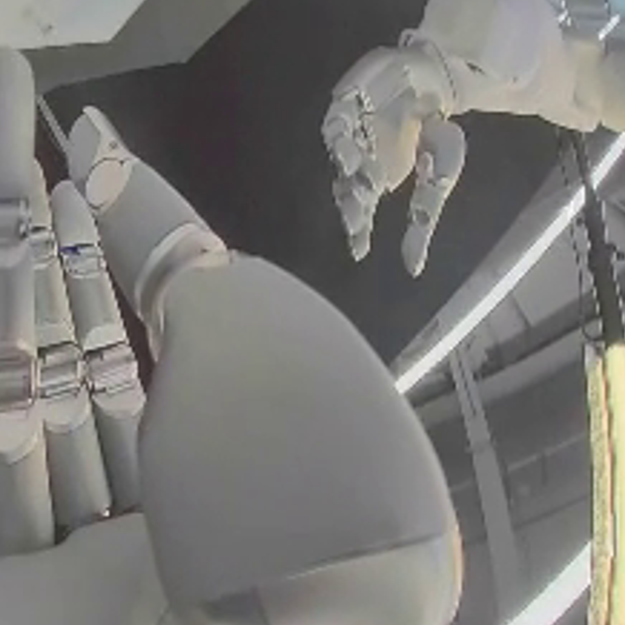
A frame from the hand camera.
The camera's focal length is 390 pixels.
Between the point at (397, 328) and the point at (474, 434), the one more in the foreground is the point at (397, 328).
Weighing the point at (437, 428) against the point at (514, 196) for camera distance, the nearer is the point at (514, 196).
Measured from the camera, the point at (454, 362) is 3.07m away.
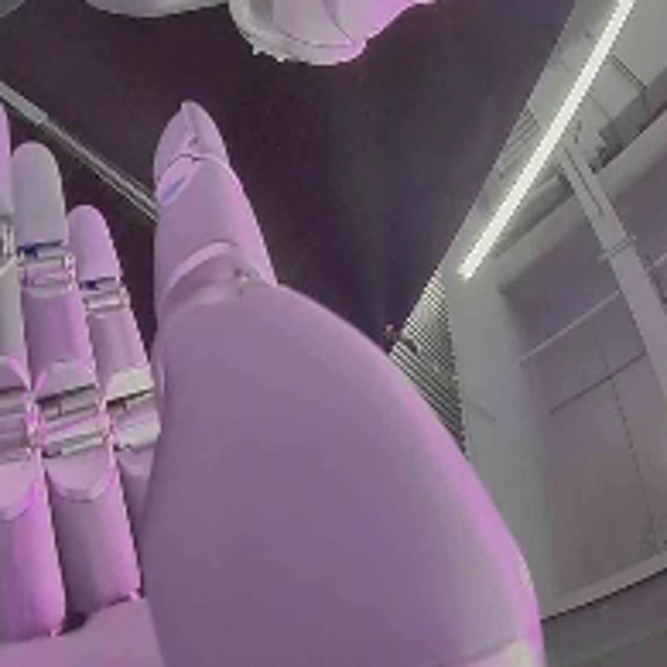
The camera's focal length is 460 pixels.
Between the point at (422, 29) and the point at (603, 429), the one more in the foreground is the point at (422, 29).
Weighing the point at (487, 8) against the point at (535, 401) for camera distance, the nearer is the point at (487, 8).
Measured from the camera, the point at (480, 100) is 1.26m away.
